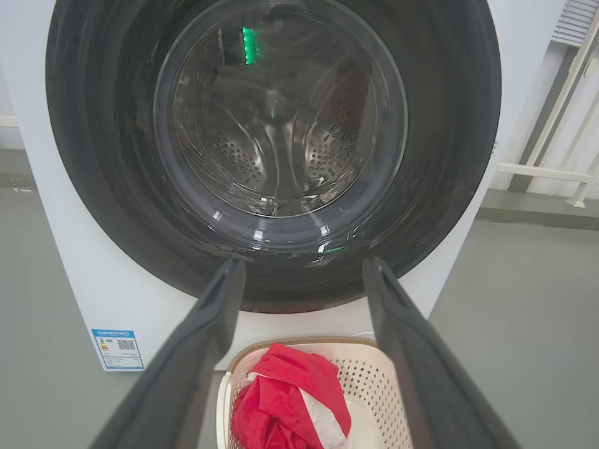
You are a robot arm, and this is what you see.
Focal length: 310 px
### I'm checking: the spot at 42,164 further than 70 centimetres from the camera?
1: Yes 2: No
2

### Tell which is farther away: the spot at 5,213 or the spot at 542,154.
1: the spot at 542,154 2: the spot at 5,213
1

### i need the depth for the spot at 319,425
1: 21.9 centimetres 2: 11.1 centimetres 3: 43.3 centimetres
3

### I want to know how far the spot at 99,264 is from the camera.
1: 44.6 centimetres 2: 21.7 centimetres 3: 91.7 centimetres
1

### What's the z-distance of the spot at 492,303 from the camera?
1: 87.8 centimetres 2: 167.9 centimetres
1

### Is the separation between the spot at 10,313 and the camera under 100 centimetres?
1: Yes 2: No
1

